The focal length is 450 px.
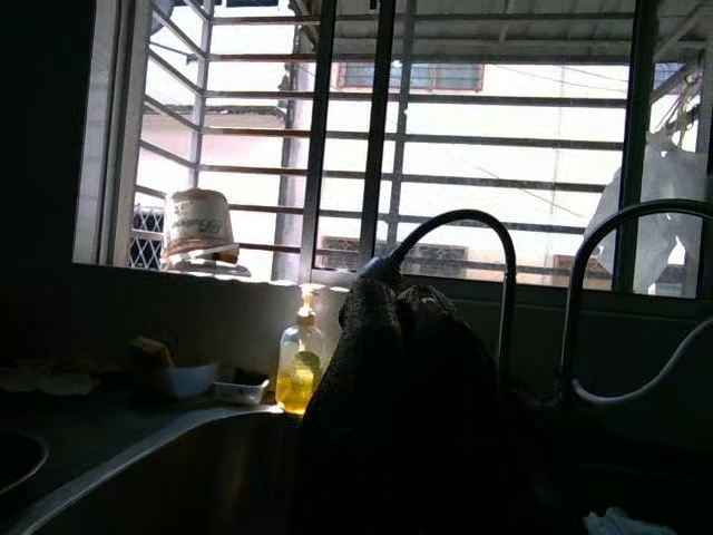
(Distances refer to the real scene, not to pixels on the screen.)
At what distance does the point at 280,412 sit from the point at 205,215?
0.415 meters

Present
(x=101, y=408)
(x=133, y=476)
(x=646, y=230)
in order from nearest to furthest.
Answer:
(x=133, y=476)
(x=101, y=408)
(x=646, y=230)

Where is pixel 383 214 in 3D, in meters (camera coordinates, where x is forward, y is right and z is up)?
(0.815, 0.050, 0.086)

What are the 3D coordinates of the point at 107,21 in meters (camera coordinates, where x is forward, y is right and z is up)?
(0.868, -0.477, 0.462)

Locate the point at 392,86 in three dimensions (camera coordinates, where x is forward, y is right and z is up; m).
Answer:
(0.826, 0.067, 0.321)

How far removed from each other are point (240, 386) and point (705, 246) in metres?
0.726

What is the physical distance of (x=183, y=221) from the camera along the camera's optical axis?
852mm

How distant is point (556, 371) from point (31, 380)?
75.6 centimetres

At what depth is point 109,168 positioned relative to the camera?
2.898ft

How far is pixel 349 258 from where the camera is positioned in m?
0.814

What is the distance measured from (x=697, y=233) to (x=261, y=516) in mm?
749

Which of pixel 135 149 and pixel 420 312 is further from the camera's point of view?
pixel 135 149

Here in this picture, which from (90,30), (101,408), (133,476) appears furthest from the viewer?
(90,30)

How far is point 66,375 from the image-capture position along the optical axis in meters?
0.718

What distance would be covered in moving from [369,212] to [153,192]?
49.6cm

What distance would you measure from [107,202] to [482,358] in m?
0.959

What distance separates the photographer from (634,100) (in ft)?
2.481

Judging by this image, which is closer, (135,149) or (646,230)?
(646,230)

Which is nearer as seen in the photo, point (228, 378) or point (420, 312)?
point (420, 312)

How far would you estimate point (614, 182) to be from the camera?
2.511ft

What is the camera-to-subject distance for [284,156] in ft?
3.369

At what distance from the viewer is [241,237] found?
36.87 inches

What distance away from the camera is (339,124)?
821mm
